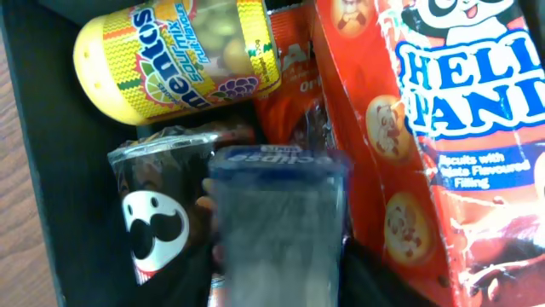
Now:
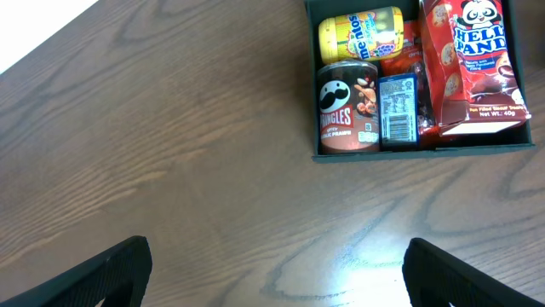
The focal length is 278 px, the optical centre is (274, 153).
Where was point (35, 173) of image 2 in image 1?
out of view
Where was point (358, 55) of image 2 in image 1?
[181, 104]
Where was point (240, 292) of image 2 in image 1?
out of view
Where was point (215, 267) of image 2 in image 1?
out of view
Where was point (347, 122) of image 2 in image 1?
out of view
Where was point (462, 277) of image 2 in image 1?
on the gripper
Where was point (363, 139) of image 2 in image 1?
out of view
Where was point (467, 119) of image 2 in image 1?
out of view
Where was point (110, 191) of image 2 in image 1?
out of view
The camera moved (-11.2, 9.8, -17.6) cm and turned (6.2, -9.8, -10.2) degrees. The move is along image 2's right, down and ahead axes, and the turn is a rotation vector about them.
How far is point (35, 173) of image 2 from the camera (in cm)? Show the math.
Match in image 1: out of view, so can't triangulate
Estimated depth ≈ 49.6 cm
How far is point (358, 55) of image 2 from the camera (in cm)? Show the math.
Match in image 1: (181, 104)
Lens distortion: small
With the camera's turn undone = (181, 104) rotated by (-6.2, 9.8, 10.2) degrees = (239, 125)
Parallax in x = 239 − 358 = -119 px
Pixels from centre = 239 − 274 = -35 px
Depth = (focal length × move right − pixels from centre × move ahead) / parallax = (278 × (-11.2) − (-35) × (-17.6)) / (-119) = (-3113.6 − 616) / (-119) = -3729.6 / (-119) = 31.3 cm
